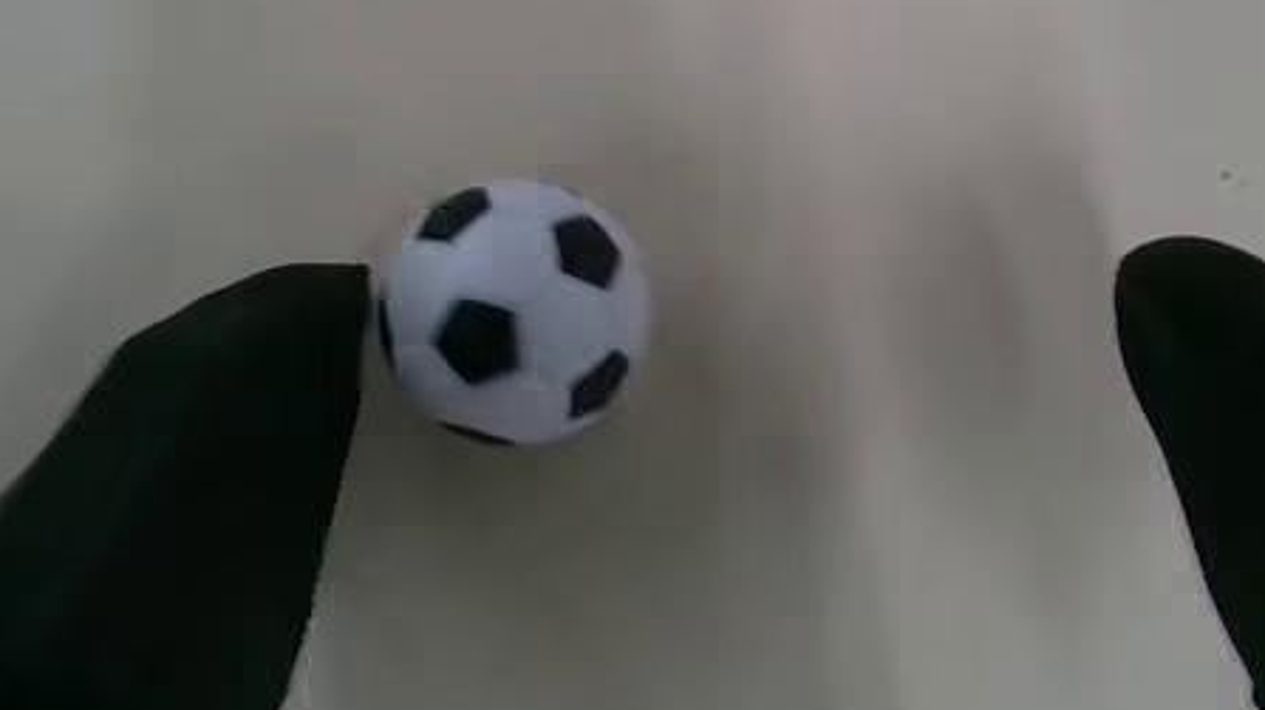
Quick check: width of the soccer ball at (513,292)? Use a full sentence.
Edge to edge, the soccer ball at (513,292) spans 2.2 cm.
